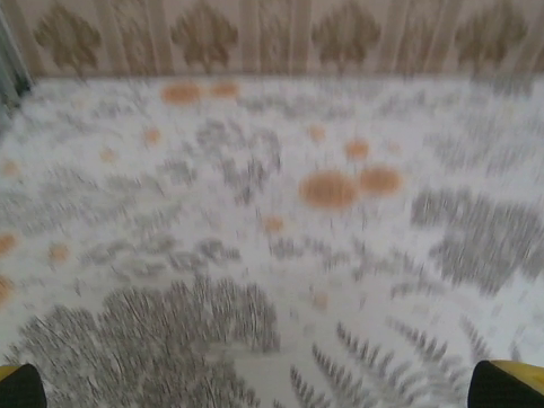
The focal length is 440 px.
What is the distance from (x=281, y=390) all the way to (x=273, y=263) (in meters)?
0.083

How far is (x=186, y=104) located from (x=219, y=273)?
0.635 feet

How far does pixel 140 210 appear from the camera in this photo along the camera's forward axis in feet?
1.036

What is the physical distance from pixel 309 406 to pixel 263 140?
21.8 cm

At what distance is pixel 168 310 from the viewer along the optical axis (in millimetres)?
260

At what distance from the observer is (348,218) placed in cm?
31.2

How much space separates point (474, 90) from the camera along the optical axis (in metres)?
0.423

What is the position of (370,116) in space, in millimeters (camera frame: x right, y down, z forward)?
(86, -76, 394)

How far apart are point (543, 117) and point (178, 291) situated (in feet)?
1.125

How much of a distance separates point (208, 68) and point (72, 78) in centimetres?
15.3

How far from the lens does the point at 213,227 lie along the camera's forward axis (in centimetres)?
30.5

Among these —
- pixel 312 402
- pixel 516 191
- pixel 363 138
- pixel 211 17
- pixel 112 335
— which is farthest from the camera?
pixel 211 17

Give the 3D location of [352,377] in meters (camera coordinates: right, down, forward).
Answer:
(0.043, 0.093, 0.234)

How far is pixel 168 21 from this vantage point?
435 mm

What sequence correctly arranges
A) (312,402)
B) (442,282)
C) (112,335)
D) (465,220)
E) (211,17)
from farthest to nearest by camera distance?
(211,17), (465,220), (442,282), (112,335), (312,402)

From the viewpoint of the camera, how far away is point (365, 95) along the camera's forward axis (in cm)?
41.7

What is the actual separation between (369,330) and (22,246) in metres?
0.236

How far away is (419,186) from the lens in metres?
0.335

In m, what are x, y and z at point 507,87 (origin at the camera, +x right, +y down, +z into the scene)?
(0.220, -0.109, 0.427)

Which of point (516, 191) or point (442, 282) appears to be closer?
point (442, 282)

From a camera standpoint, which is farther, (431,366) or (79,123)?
(79,123)

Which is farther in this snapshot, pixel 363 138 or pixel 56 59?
pixel 56 59

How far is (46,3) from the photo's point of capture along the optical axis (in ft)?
1.373
